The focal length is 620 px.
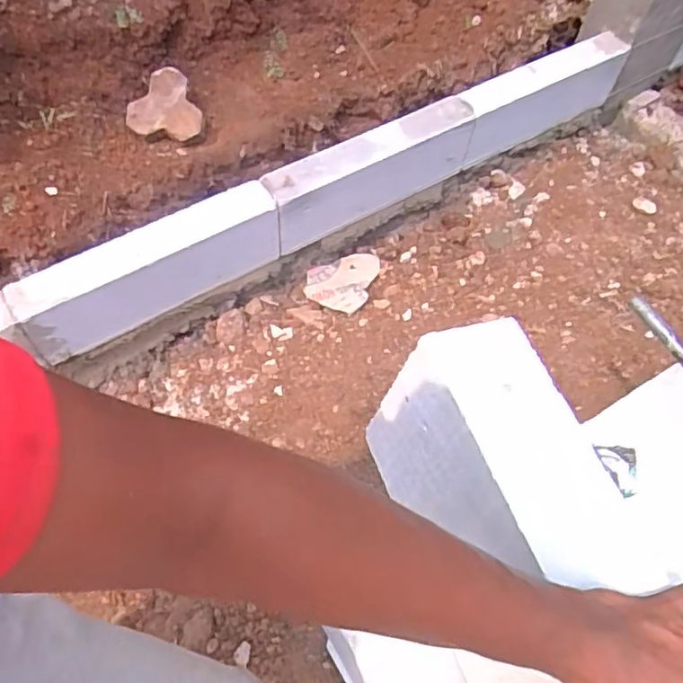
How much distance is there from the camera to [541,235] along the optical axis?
5.421ft

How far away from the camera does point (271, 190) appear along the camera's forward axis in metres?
1.353

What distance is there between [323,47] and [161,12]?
15.94 inches

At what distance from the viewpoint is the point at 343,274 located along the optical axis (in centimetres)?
156.0

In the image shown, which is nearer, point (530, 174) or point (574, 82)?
point (574, 82)

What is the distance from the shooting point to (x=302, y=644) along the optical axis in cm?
92.3

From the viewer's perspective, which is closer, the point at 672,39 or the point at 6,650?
the point at 6,650

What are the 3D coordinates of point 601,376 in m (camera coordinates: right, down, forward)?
(0.514, 0.070, 1.227)

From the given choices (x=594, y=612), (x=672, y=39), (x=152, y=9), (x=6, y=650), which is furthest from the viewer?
(x=672, y=39)

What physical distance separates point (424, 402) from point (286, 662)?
0.580 meters

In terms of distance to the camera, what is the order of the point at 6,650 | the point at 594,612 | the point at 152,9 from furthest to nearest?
the point at 152,9 > the point at 6,650 > the point at 594,612

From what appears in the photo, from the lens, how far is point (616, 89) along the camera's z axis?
1.751 meters

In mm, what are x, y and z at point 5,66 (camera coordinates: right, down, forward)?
(-794, -652, 1470)

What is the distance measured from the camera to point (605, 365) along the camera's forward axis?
125.5 cm

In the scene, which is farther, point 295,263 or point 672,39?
point 672,39

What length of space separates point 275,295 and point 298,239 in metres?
0.159

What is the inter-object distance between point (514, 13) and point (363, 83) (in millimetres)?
501

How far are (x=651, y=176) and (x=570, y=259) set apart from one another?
15.74 inches

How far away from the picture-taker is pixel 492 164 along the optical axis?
1.701 m

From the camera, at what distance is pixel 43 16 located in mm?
1440

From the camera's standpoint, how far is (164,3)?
4.820 feet

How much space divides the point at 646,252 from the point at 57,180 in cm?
149.1

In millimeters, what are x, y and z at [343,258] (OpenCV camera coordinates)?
(6, -213, 1594)
